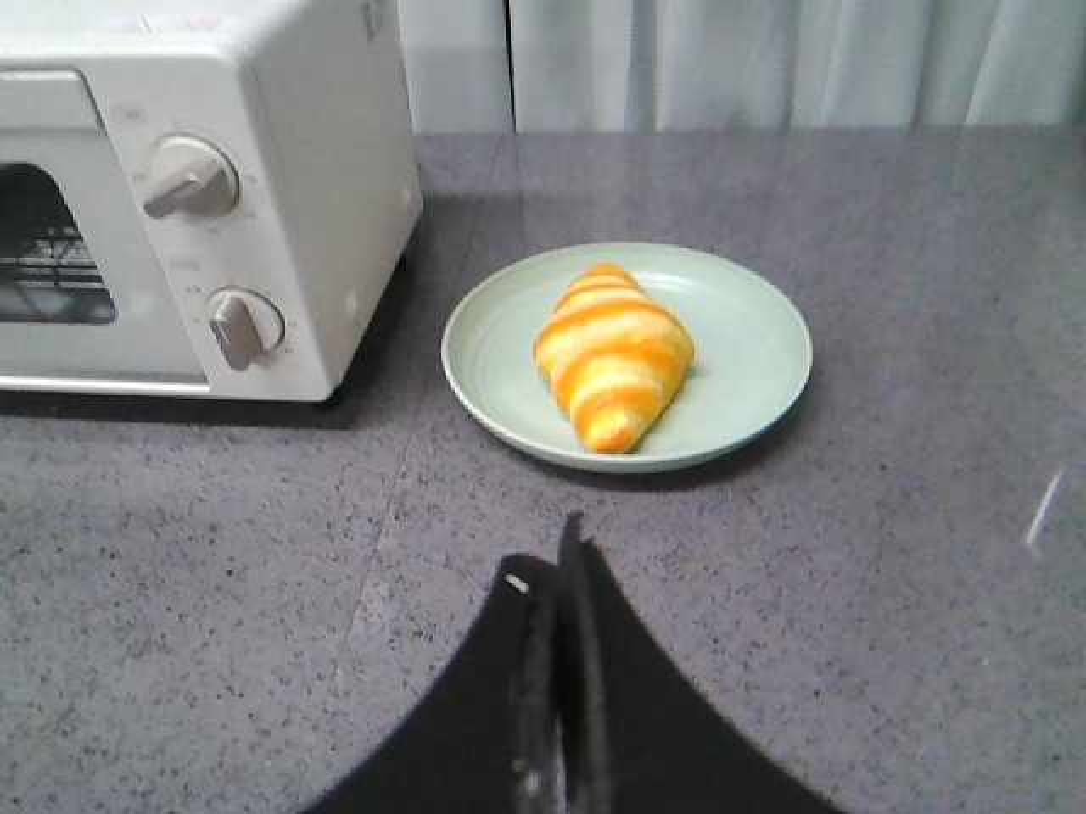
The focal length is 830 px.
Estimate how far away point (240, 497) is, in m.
0.41
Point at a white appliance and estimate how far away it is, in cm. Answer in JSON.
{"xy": [209, 177], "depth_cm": 33.1}
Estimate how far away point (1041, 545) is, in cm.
36.6
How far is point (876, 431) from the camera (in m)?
0.42
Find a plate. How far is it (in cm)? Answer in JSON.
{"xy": [749, 373], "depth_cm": 45.1}
